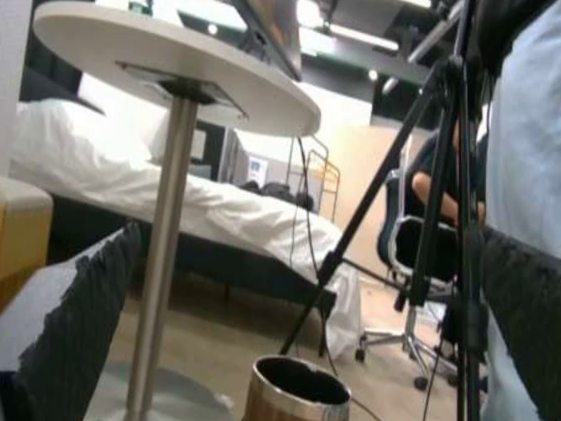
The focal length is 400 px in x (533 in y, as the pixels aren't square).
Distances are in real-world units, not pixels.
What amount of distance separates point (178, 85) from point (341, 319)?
125.8cm

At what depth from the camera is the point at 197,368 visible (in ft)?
5.060

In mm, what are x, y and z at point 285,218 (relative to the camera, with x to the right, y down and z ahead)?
(25, 32, 2054)

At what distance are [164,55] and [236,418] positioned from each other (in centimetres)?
84.8

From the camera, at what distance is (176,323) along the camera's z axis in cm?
198.5

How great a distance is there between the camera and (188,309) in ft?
7.436

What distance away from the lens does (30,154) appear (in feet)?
6.879

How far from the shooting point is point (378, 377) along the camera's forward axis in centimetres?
209.5

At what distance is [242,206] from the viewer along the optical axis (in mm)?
2061

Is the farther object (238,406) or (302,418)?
(238,406)

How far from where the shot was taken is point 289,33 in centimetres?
119.4

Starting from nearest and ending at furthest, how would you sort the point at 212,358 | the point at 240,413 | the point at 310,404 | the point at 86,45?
1. the point at 310,404
2. the point at 86,45
3. the point at 240,413
4. the point at 212,358

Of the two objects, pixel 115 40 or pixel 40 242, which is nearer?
pixel 115 40

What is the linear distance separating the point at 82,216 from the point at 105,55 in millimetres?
1433

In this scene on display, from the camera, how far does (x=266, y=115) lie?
1099 mm

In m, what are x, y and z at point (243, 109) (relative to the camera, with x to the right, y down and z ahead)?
(-0.100, -0.204, 1.097)

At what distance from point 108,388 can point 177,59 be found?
2.470 feet

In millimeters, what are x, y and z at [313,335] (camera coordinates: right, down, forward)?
(198, 565, 2400)

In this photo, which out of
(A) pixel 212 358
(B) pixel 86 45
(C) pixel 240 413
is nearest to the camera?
(B) pixel 86 45

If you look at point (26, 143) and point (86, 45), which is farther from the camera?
point (26, 143)

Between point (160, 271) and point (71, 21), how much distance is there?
49.8cm

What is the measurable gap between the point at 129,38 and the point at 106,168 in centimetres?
137.0

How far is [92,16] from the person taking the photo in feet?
2.620
